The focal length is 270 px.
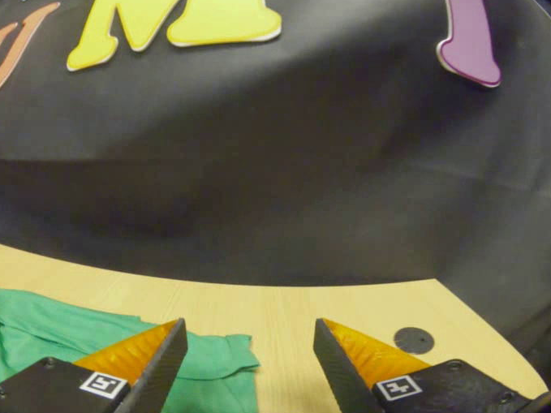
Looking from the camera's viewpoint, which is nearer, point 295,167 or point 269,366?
point 269,366

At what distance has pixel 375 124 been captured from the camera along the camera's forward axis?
0.286 metres

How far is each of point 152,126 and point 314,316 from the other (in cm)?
33.1

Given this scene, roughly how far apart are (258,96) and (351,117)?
11.3 cm

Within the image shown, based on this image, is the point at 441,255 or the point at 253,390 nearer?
the point at 253,390

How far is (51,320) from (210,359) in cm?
18.9

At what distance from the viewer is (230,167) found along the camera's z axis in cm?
31.0

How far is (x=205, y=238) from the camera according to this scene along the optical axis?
34.9 centimetres

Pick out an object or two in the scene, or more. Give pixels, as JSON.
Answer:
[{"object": "shirt", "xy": [8, 334]}]

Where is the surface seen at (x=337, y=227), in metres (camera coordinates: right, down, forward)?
(0.083, 0.032, 0.342)

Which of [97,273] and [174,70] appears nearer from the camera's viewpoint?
[174,70]

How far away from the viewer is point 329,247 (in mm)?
353

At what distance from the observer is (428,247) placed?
348mm

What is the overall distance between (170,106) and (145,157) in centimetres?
8.1

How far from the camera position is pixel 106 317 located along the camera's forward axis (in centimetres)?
21.7

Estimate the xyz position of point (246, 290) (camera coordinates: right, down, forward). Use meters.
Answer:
(-0.038, 0.128, 0.333)

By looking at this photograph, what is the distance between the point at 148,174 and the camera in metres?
0.309

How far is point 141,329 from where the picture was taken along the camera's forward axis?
0.216m
